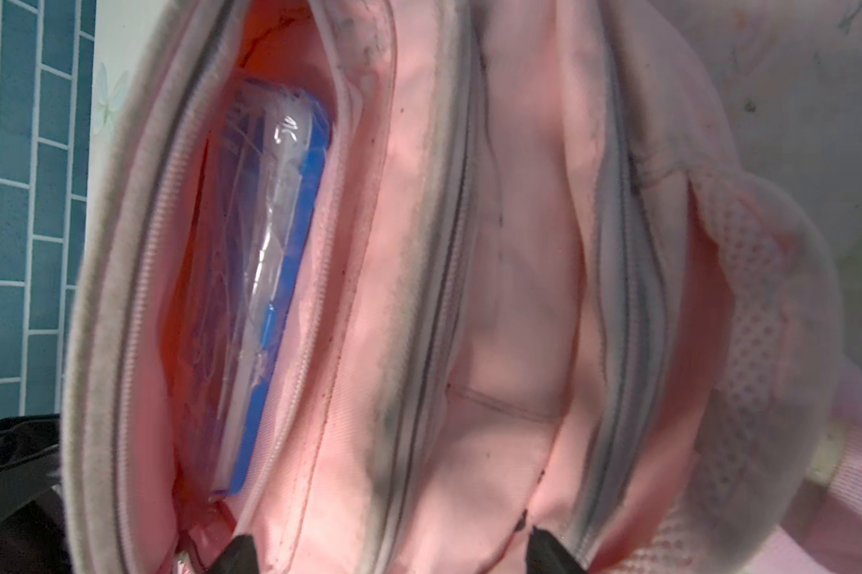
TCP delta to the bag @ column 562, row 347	4.7 cm to the right, 3.4 cm up and 3.0 cm forward
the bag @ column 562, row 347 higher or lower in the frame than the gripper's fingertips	higher
